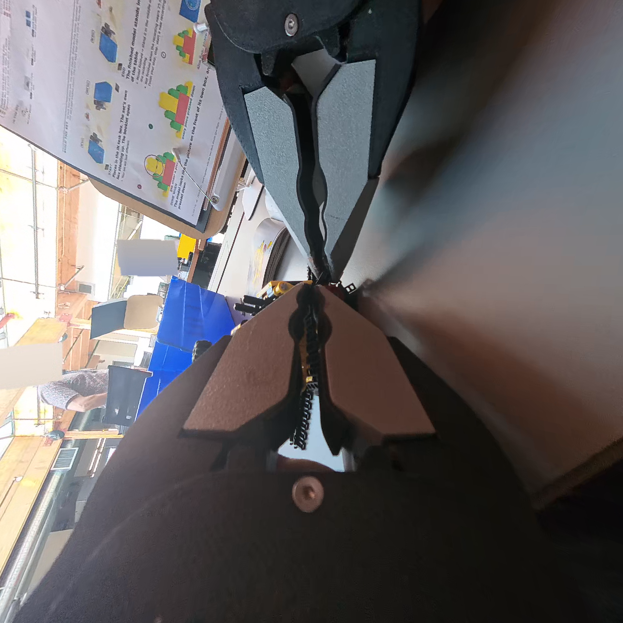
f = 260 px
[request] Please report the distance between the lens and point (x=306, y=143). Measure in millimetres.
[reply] 131 millimetres
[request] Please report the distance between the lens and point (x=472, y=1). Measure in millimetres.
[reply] 136 millimetres
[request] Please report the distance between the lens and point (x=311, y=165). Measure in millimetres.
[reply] 139 millimetres
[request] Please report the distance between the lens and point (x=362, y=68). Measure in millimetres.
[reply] 100 millimetres
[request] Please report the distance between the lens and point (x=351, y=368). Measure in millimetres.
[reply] 82 millimetres
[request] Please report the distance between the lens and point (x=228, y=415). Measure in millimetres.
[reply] 68 millimetres
